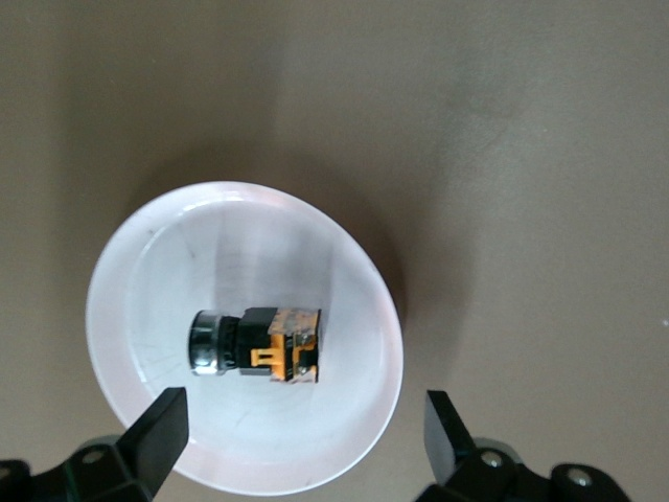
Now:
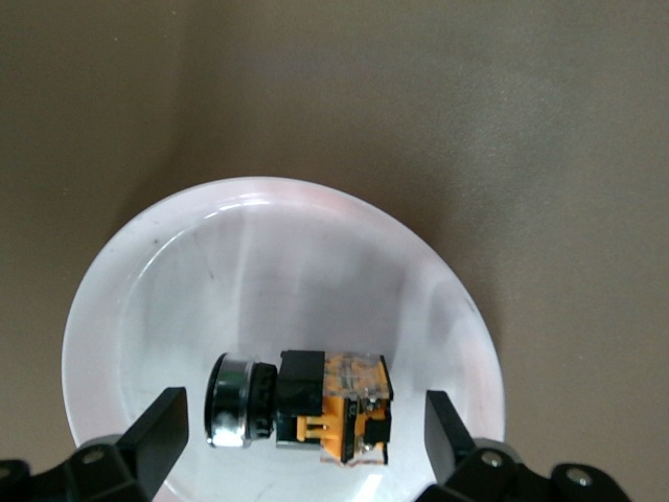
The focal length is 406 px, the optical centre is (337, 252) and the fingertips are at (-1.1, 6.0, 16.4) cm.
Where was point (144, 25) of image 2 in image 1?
[132, 70]
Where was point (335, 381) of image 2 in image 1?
[279, 325]
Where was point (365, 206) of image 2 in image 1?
[298, 201]
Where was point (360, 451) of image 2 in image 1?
[299, 374]
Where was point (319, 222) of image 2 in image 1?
[267, 213]
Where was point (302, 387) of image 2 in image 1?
[255, 330]
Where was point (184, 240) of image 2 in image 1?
[171, 229]
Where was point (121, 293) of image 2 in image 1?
[128, 270]
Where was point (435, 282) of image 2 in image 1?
[353, 255]
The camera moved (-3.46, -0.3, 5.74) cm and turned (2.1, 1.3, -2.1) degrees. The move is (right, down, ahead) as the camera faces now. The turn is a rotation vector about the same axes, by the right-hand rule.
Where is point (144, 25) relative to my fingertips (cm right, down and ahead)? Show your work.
Match in image 1: (132, 70)
Lens distortion: small
Without the rotation = (132, 70) rotated by (-2.1, -1.3, 2.1) degrees = (130, 78)
Shift in y = 78 - 25 = 53 px
Pixels from centre = 78 - 252 = -174 px
Depth = (focal length * move down - pixels from centre * move ahead) / shift = (406 * (-0.3) - (-174) * 5.74) / 53 = (-121.8 - (-998.76)) / 53 = 876.96 / 53 = 16.5 cm
Right of the camera ~ -7.9 cm
Down from the camera ~ -9.4 cm
Offset = (right, down, depth) - fingertips = (-7.9, -9.4, 16.5) - (-1.1, 6.0, 16.4) = (-6.8, -15.4, 0.1) cm
Is that point where the fingertips would close? no
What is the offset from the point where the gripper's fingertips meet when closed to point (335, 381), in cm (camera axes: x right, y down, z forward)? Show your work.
Match in image 1: (279, 325)
Lens distortion: small
Without the rotation = (279, 325) rotated by (-2.1, -1.3, 2.1) degrees = (266, 338)
Shift in x = 266 - 335 = -69 px
Pixels from centre = 266 - 337 = -71 px
Depth = (focal length * move right - pixels from centre * move ahead) / shift = (406 * (-3.46) - (-71) * 5.74) / (-69) = (-1404.76 - (-407.54)) / (-69) = -997.22 / (-69) = 14.5 cm
Right of the camera = (x - centre x) * depth / focal length = (335 - 337) * 14.5 / 406 = -0.1 cm
Down from the camera = (y - centre y) * depth / focal length = (381 - 252) * 14.5 / 406 = 4.6 cm
Offset = (right, down, depth) - fingertips = (-0.1, 4.6, 14.5) - (-1.1, 6.0, 16.4) = (1.0, -1.4, -1.9) cm
Is that point where the fingertips would close? maybe
